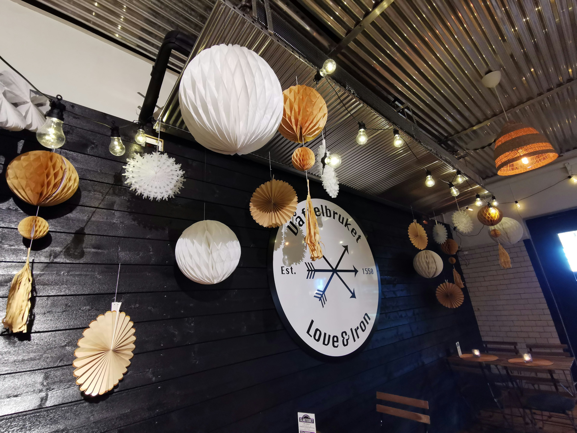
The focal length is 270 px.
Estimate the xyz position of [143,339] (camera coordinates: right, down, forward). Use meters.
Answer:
(-0.89, 0.75, 1.63)

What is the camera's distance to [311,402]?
2.27 m

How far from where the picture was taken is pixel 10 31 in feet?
5.97

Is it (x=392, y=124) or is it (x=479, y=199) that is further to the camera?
(x=479, y=199)

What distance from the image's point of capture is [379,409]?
2393 mm

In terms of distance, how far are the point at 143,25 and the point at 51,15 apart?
0.65 metres

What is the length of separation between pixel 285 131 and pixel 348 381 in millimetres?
2465

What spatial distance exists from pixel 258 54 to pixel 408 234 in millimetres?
3067

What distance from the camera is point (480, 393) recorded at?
11.0ft

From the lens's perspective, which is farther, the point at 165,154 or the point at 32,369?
the point at 165,154

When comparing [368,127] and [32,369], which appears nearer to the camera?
[32,369]

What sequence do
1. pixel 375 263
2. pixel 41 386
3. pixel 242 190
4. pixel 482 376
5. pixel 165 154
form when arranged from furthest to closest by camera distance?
1. pixel 482 376
2. pixel 375 263
3. pixel 242 190
4. pixel 165 154
5. pixel 41 386

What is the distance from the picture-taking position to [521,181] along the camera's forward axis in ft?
17.0

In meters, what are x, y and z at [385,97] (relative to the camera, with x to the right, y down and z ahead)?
(1.11, -1.35, 3.03)

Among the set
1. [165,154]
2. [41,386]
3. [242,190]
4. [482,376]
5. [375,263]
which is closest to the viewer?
[41,386]

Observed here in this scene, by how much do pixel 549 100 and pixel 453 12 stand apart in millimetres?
2326

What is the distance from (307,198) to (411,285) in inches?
110

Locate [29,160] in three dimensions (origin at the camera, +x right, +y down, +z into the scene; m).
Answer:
(-1.32, -0.29, 1.35)

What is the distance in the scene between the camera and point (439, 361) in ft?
13.0

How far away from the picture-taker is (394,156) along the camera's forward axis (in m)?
3.08

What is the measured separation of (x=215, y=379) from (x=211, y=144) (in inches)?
62.2

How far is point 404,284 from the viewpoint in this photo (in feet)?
12.9

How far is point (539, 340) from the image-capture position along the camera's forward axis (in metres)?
4.64
